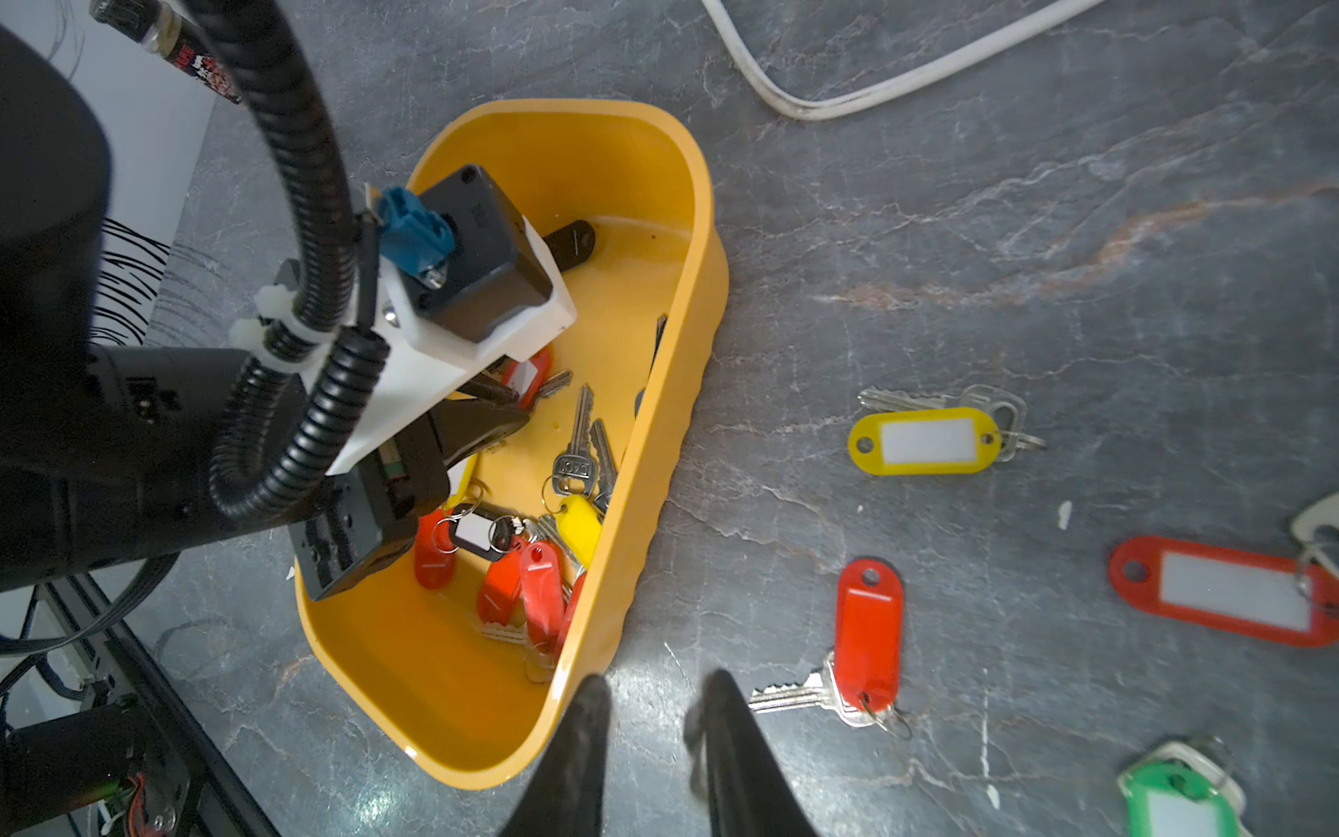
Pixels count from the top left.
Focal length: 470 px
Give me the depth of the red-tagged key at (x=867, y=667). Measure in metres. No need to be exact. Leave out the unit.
0.17
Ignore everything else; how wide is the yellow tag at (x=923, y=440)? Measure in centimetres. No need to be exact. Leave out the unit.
2
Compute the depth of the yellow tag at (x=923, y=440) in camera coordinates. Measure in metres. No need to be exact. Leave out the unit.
0.17
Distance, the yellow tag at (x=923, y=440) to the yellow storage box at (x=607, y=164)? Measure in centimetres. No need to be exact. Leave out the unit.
17
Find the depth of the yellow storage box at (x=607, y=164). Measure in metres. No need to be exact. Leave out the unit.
0.21
